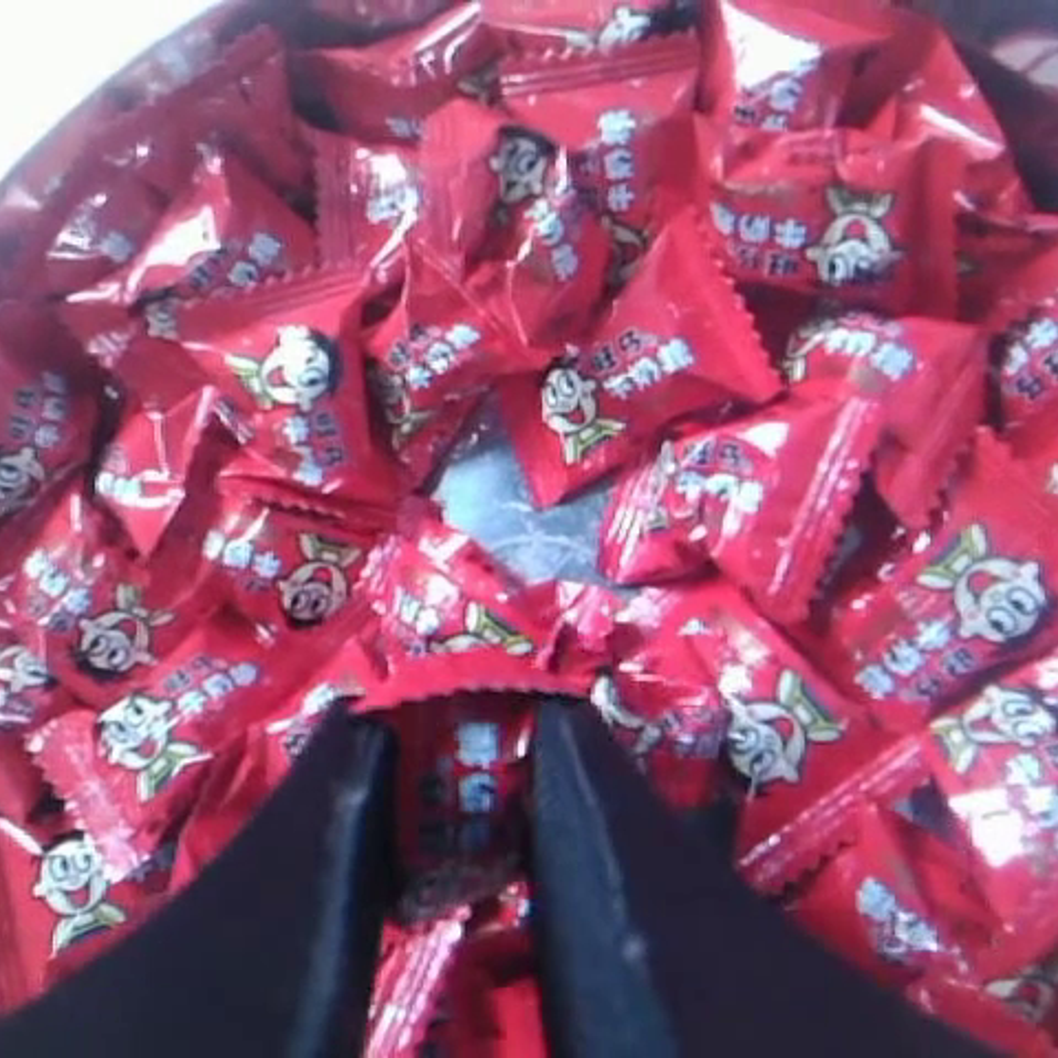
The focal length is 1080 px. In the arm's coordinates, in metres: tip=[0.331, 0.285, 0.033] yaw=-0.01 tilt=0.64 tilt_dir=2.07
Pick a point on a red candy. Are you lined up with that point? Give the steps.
Red candy: pixel (23, 435)
Spot straight below the gripper: (463, 773)
Gap right in the picture ~ -0.084 m
Gap up in the picture ~ 0.049 m
Picture right, in the arm's axes = (cos(yaw), sin(yaw)) = (cos(-0.01), sin(-0.01)) = (1.000, -0.010)
Picture up, in the arm's axes = (-sin(yaw), cos(yaw)) = (0.010, 1.000)
Move = gap right * picture right + gap up * picture up = -0.084 * (1.000, -0.010) + 0.049 * (0.010, 1.000) = (-0.084, 0.050) m
Target = tip + move = (0.331, 0.285) + (-0.084, 0.050) = (0.247, 0.335) m
Length of the move = sqrt((-0.084)**2 + 0.050**2) = 0.098 m
Lined up (within 0.02 m)? 0.098 >= 0.02, so no
